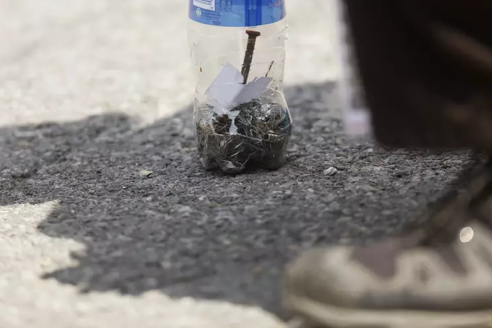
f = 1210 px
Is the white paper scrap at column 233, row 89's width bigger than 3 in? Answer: Nope
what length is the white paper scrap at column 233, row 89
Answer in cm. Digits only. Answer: 4.6
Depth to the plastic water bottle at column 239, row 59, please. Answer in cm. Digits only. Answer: 89.0
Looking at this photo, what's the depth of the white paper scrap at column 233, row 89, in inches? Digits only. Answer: 32.7
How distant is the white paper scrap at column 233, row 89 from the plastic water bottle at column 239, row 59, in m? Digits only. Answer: 0.065
